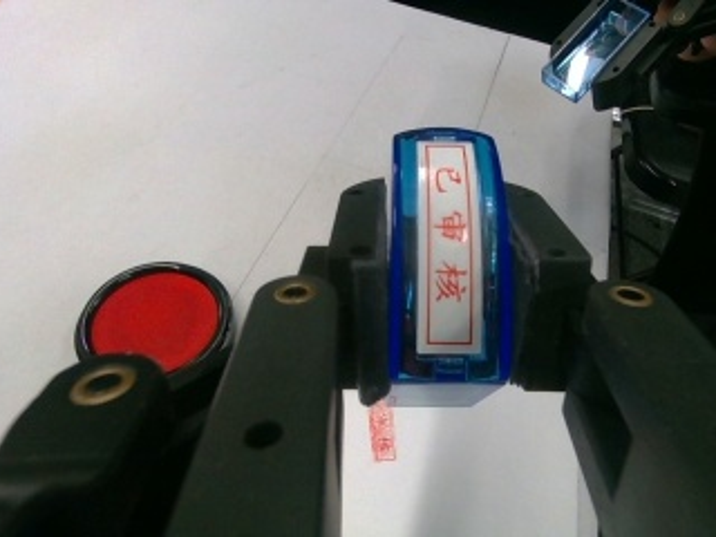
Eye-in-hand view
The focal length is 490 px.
the point at (x=211, y=278) further from lens than the blue stamp at (x=448, y=269)
Answer:
yes
the point at (x=694, y=222) further from lens than the point at (x=524, y=432)
Answer:
yes
the point at (x=175, y=200) further from lens than the point at (x=462, y=117)
Answer:
no
the point at (x=504, y=513) further from lens than the point at (x=54, y=108)
Answer:
no
